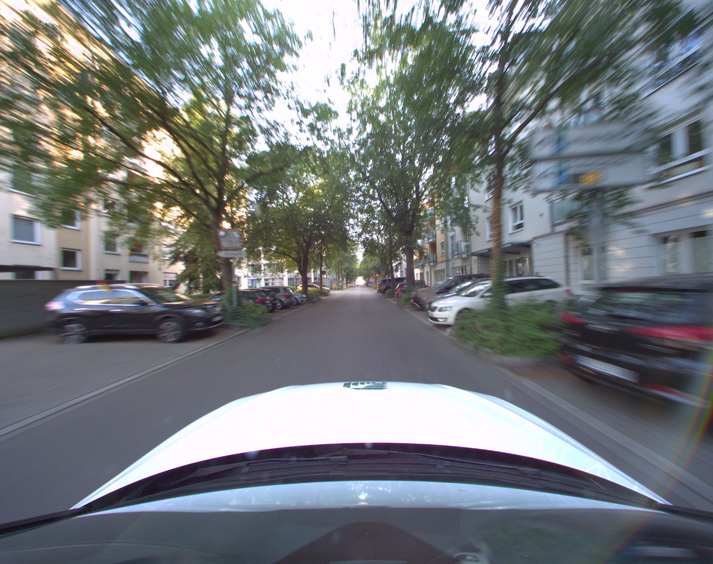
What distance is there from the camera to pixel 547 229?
509 inches

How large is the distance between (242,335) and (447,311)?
22.1 ft

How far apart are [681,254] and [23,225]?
98.2ft

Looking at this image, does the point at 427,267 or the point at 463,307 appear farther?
the point at 427,267

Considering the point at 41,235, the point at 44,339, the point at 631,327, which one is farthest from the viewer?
the point at 41,235

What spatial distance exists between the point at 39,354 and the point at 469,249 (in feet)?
74.9

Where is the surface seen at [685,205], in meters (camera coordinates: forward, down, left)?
(7.40, -2.06, -9.00)

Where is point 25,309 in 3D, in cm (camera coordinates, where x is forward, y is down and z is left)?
(869, 94, 1093)

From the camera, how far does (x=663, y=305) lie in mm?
2790

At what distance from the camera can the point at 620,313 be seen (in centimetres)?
298

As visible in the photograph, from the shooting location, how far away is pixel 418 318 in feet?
37.7

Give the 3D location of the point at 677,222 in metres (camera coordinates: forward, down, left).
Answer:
(7.61, -1.63, -9.01)

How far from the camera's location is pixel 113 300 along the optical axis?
7777 mm

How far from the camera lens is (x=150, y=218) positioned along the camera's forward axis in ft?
40.4

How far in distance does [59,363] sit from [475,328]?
9193 millimetres

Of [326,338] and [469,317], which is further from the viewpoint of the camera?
[326,338]

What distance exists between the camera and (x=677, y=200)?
24.8 feet

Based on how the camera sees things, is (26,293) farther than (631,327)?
Yes

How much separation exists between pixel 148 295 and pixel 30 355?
260 cm

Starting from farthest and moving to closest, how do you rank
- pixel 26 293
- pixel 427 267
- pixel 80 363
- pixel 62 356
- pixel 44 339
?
pixel 427 267
pixel 26 293
pixel 44 339
pixel 62 356
pixel 80 363

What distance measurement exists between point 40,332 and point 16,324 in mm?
734

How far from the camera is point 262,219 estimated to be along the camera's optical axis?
43.4 feet

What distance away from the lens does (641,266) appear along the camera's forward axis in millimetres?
8659
